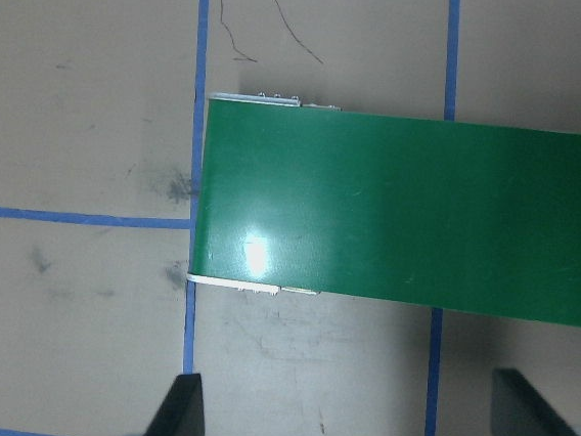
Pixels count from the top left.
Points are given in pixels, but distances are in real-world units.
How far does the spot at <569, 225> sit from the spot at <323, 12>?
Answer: Approx. 29.0 centimeters.
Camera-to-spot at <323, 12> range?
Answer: Approx. 45.0 centimeters.
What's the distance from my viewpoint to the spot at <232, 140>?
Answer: Approx. 39.9 centimeters.
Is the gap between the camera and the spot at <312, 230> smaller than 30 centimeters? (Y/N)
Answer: N.
